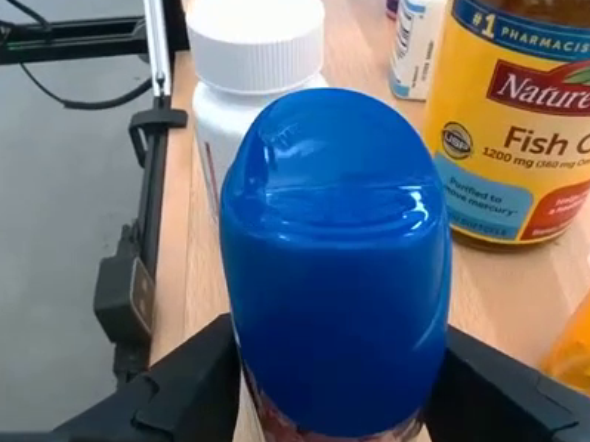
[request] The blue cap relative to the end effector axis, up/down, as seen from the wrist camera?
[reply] up 33 mm
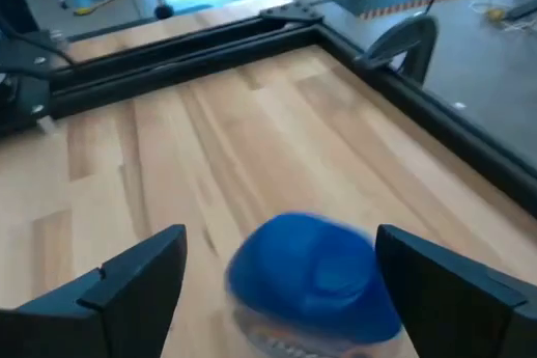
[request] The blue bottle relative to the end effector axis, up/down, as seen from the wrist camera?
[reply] down 15 mm
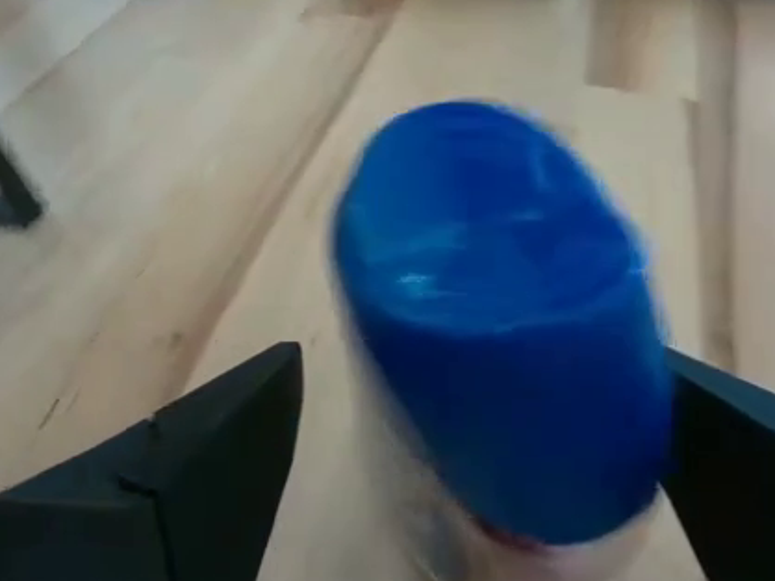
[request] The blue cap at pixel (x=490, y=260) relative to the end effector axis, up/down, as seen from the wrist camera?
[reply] up 29 mm
